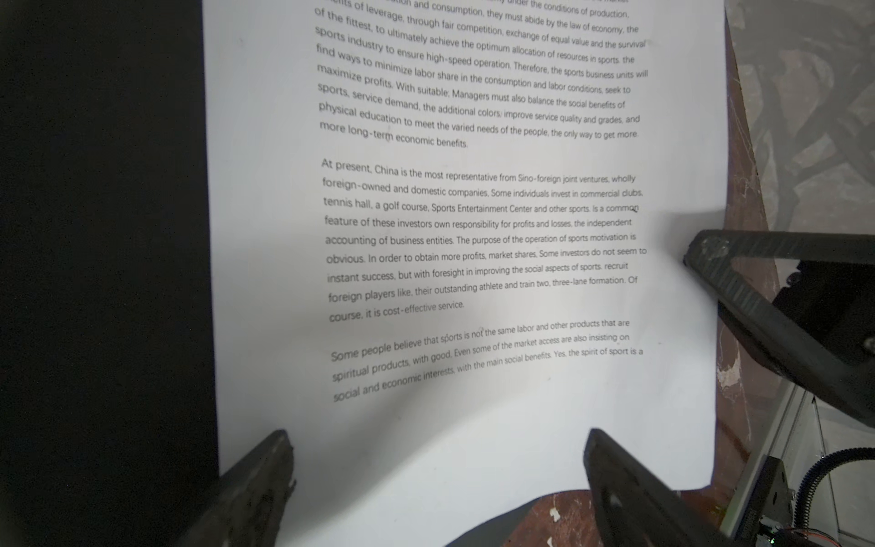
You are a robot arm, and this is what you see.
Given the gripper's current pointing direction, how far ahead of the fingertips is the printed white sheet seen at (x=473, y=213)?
7.0 centimeters
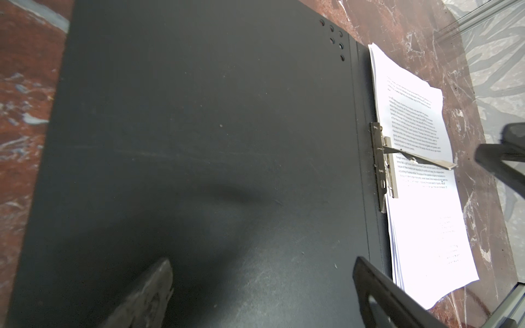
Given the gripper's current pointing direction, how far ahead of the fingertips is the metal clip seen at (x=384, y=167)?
12.1 centimeters
